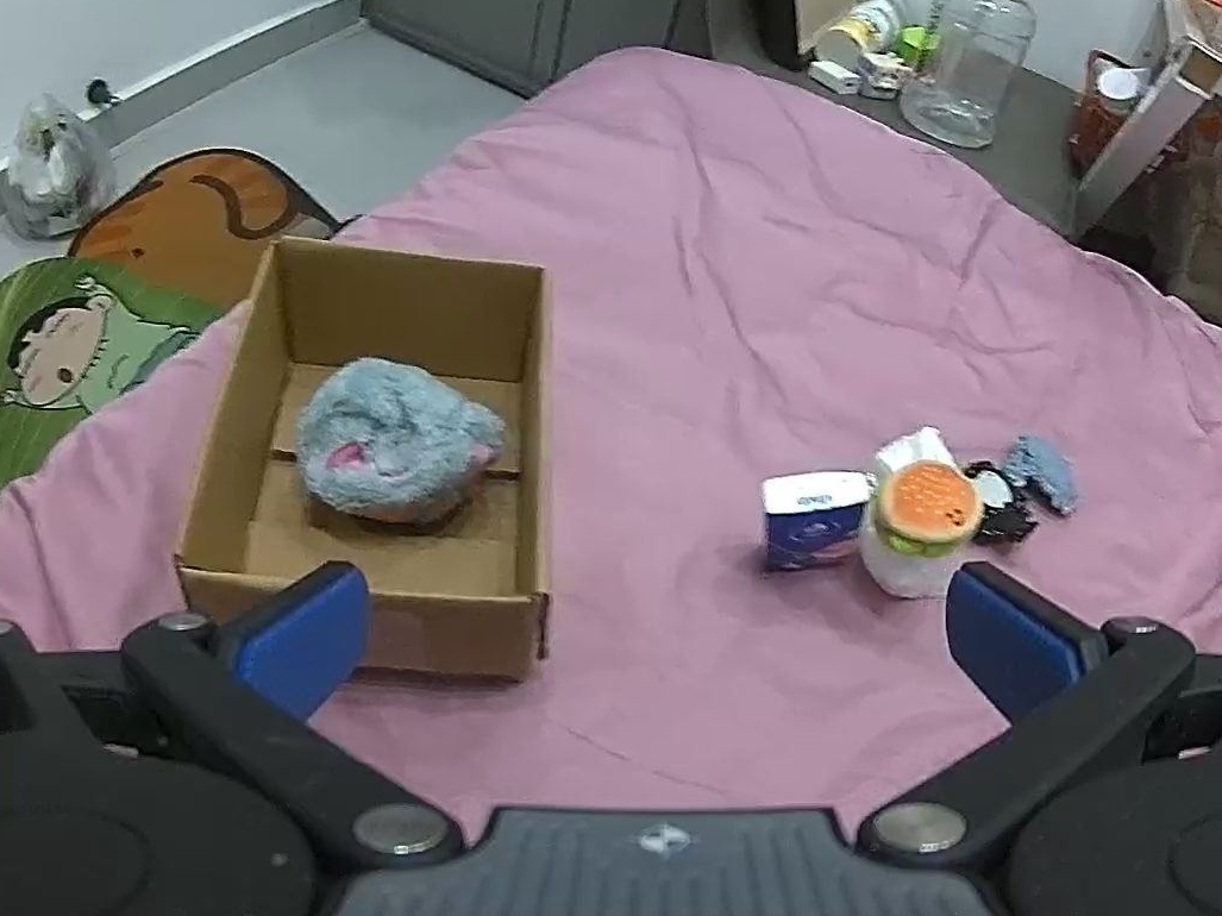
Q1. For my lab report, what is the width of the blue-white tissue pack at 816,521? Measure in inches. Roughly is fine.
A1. 2

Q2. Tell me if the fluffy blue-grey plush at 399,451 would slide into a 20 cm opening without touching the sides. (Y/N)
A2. Y.

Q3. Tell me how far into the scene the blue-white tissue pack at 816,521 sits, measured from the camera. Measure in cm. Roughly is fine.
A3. 43

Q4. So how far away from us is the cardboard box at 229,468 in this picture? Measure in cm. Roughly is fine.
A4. 38

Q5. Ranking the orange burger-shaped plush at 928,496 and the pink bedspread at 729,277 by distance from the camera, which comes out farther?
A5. pink bedspread

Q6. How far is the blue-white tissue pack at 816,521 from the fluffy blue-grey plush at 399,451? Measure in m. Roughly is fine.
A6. 0.20

